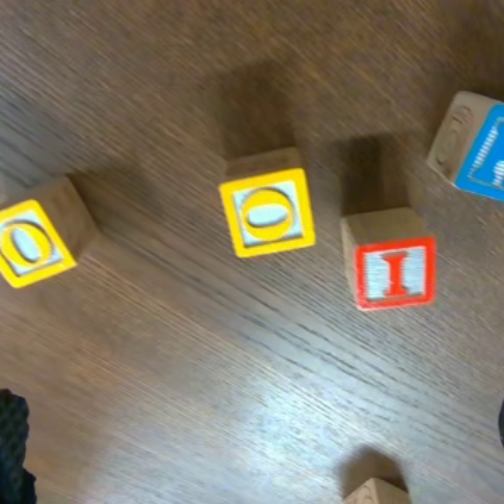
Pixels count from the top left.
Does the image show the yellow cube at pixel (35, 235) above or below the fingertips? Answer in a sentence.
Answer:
The yellow cube at pixel (35, 235) appears above the fingertips in the image.
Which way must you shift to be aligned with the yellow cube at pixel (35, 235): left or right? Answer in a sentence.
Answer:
Relative to my fingers, the yellow cube at pixel (35, 235) is on my left.
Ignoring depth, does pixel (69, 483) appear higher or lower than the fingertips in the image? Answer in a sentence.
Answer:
In the image, pixel (69, 483) appears lower than the fingertips.
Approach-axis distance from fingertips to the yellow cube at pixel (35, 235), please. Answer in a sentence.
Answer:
The fingertips would come level with the yellow cube at pixel (35, 235) after a forward move of 0.083 meters.
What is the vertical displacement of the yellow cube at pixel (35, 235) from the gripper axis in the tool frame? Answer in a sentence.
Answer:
In the end effector frame, the vertical misalignment between the approach axis and the yellow cube at pixel (35, 235) is 0.004 meters up.
